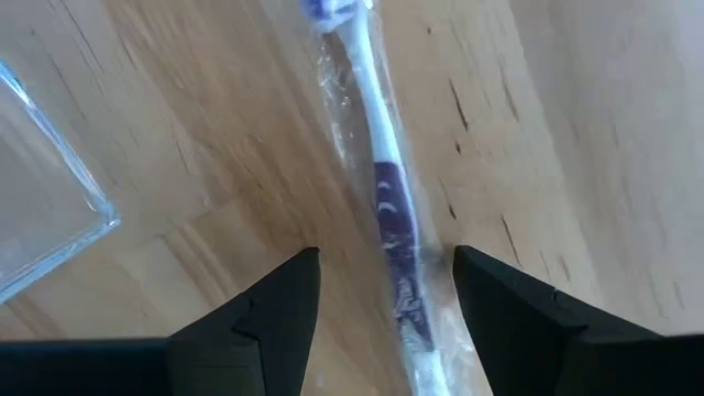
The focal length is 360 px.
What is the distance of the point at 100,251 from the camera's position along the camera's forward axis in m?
0.101

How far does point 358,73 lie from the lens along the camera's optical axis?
0.087 metres

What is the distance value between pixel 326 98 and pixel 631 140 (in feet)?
0.277

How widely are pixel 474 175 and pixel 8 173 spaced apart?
0.405 feet

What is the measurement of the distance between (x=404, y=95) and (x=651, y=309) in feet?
0.372

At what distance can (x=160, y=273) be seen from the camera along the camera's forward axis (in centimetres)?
10.5

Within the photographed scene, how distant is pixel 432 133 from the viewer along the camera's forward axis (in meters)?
0.094

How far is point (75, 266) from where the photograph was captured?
10.3 cm

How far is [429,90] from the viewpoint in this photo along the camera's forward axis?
0.294 feet

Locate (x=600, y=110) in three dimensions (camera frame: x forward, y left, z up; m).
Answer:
(0.094, -0.064, 0.023)

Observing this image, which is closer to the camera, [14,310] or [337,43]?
[337,43]

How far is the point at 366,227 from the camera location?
4.06 inches

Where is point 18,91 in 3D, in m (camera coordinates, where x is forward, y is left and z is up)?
(0.085, 0.082, 0.025)

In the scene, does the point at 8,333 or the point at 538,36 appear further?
the point at 8,333

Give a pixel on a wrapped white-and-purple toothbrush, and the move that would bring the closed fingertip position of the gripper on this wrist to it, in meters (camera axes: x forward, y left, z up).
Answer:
(385, 198), offset (-0.009, 0.003, 0.018)

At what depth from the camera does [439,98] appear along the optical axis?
90 millimetres

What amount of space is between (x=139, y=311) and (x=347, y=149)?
83 mm

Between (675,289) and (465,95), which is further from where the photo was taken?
(675,289)
